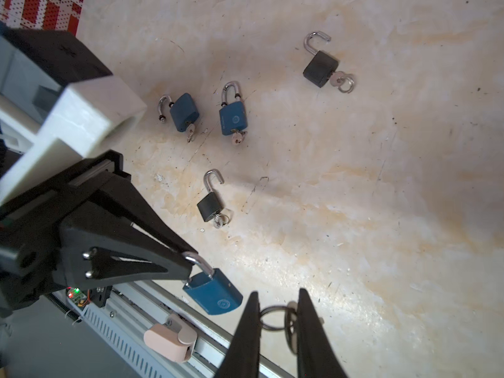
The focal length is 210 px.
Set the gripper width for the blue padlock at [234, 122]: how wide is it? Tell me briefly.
Somewhere near 3.8 cm.

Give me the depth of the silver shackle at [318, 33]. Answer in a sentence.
I'd estimate 26.4 cm.

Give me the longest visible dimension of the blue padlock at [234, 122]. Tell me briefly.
About 9.0 cm, I think.

